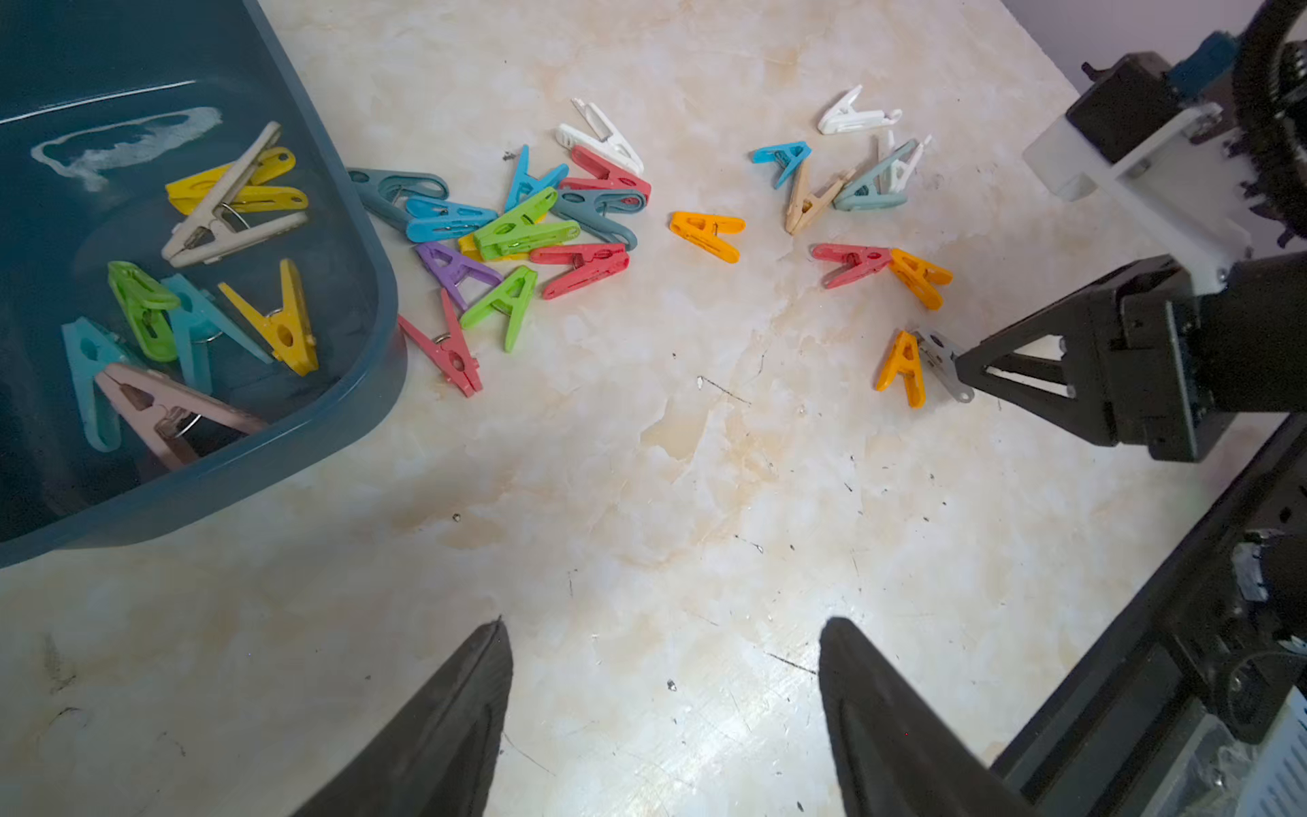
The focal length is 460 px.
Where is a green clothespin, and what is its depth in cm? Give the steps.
Position in the image: (143, 296)
Endpoints: (129, 262), (176, 359)
Apparent span = √((176 - 129)² + (359 - 262)²) = 108 px
Actual span ≈ 4.8 cm
Depth = focal length · actual span / apparent span = 460 · 4.8 / 108 = 20.4 cm
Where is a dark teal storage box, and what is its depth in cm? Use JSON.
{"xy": [129, 72], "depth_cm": 23.5}
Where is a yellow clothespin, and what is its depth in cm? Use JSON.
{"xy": [288, 333], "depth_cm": 21.6}
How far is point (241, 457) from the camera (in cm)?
14.8
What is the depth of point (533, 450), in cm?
23.4
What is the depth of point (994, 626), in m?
0.258
